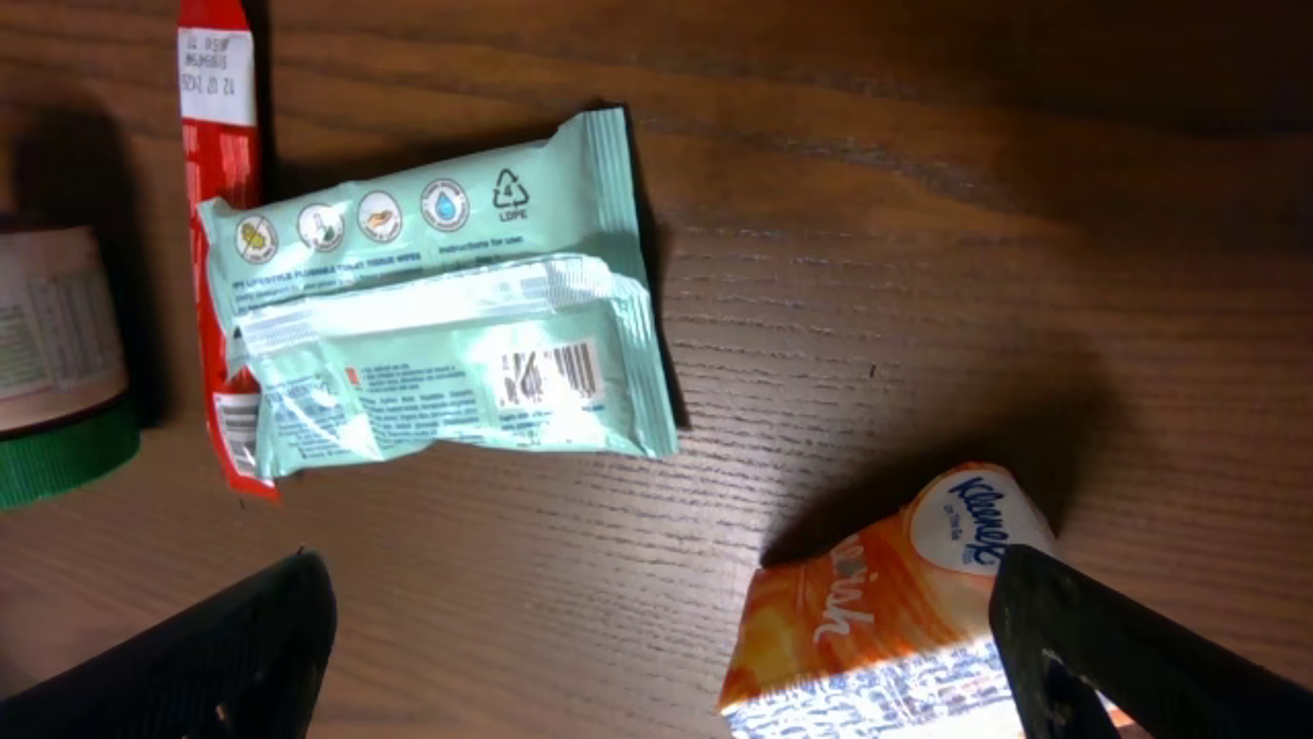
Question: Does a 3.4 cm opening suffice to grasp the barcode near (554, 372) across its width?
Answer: yes

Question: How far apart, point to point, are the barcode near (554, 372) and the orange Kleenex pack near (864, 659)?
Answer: 9.4 cm

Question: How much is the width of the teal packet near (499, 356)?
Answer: 4.4 cm

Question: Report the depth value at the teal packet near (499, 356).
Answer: 16.9 cm

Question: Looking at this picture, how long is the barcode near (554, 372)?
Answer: 2.6 cm

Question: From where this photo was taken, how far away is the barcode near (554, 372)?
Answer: 16.7 cm

